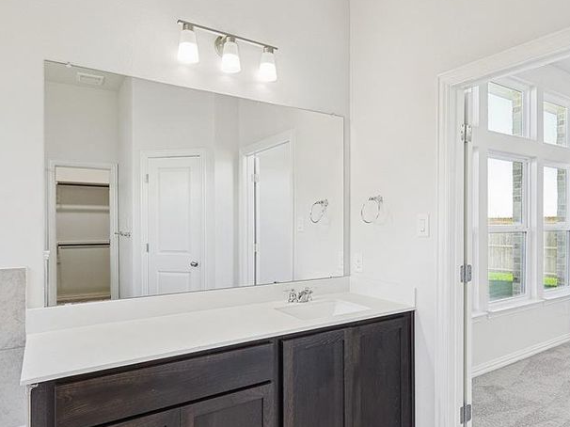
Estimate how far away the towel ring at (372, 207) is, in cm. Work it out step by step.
Edge pixels: (372, 196), (372, 223)
True size ≈ 16.9 cm
Size in pixels = 223 − 196 = 27 px
Focal length ≈ 420 px
Distance = focal length × true size / size in pixels = 420 × 16.9 / 27 = 262.9 cm
